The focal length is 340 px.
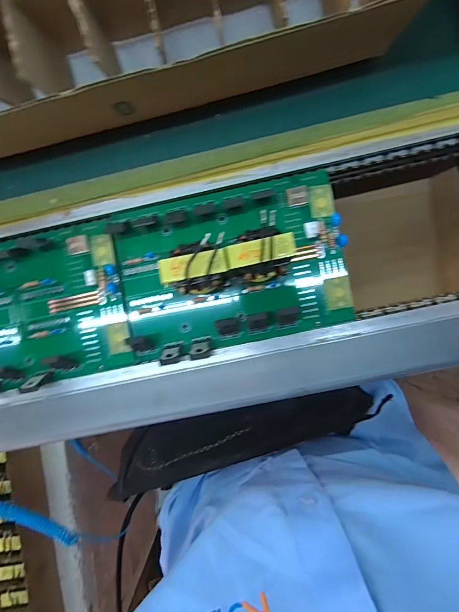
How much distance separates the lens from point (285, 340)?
0.264 metres

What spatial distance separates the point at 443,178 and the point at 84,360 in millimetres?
381

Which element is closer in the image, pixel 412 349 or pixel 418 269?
pixel 412 349

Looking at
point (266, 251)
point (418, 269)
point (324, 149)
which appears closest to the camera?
point (266, 251)

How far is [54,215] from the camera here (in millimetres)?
279

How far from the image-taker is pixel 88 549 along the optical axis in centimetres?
54.7

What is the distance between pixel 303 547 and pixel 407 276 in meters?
0.279

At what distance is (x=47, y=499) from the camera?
1.722ft

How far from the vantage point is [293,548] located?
20.3cm

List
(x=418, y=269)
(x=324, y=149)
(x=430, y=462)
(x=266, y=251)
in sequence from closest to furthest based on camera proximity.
(x=266, y=251)
(x=324, y=149)
(x=418, y=269)
(x=430, y=462)

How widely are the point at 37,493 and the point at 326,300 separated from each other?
0.526 meters

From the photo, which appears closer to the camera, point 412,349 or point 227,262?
point 227,262

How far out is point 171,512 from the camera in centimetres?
40.1

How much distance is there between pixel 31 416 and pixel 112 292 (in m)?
0.123

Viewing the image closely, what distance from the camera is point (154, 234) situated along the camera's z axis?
0.912 feet

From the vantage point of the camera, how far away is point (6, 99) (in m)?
0.210

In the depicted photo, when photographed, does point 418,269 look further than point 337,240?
Yes

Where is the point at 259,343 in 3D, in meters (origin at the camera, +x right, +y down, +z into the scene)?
(0.024, 0.029, 0.265)

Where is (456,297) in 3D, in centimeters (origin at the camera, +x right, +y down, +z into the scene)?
(17.7, -0.7, 26.4)

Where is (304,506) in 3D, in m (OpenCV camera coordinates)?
(0.049, 0.131, 0.222)

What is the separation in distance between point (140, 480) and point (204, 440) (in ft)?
0.253

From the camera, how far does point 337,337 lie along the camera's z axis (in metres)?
0.262
